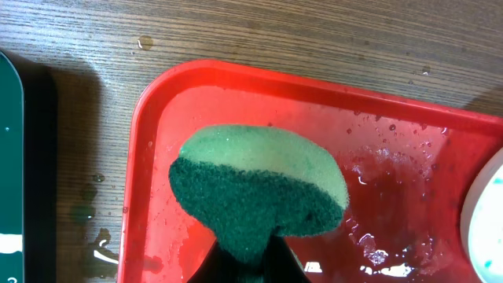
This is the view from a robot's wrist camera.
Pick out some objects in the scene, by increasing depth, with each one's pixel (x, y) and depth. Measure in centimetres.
1. green black box: [28, 105]; 12.6 cm
2. red plastic tray: [409, 167]; 21.1 cm
3. white bowl: [482, 213]; 21.7 cm

